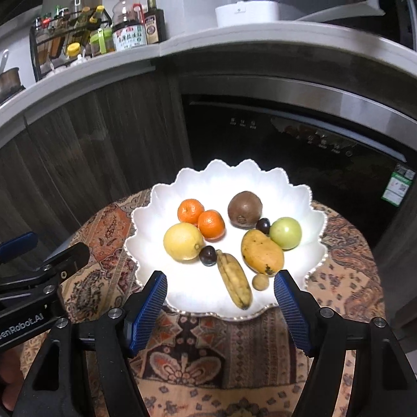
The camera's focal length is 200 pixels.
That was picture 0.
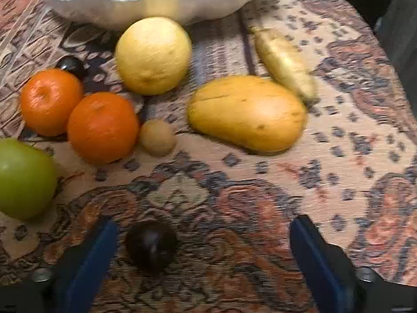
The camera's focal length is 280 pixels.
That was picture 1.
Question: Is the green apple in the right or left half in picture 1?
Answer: left

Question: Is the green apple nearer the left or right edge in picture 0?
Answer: right

